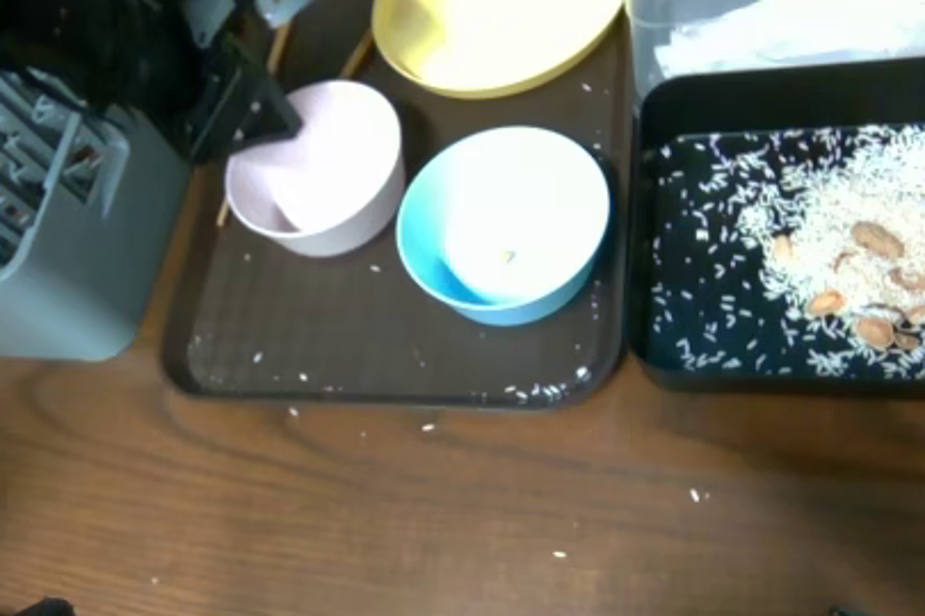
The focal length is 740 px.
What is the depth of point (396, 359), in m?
0.45
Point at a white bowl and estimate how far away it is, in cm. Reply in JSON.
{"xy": [316, 185], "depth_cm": 51.7}
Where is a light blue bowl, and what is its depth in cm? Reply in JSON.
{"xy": [508, 206], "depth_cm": 45.1}
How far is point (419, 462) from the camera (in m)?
0.42
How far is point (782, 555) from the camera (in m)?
0.35
